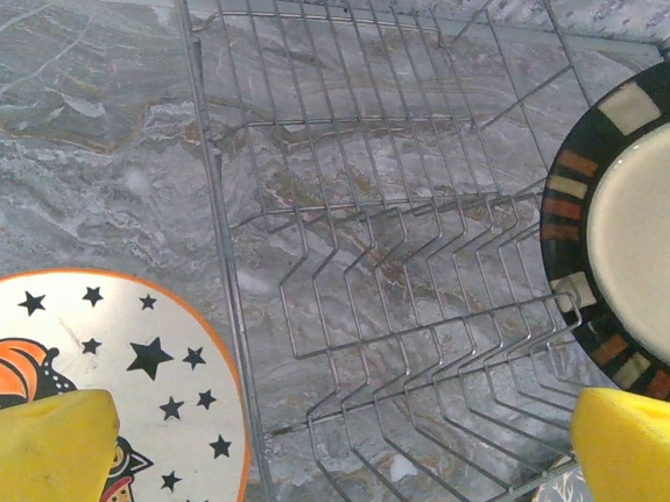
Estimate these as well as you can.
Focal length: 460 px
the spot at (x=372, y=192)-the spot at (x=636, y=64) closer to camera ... spot at (x=372, y=192)
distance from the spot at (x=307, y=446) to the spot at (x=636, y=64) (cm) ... 68.7
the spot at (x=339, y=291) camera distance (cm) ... 36.7
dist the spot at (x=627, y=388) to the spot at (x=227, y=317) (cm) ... 28.4
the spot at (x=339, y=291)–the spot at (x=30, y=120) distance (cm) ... 25.9
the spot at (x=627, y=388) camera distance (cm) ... 31.4
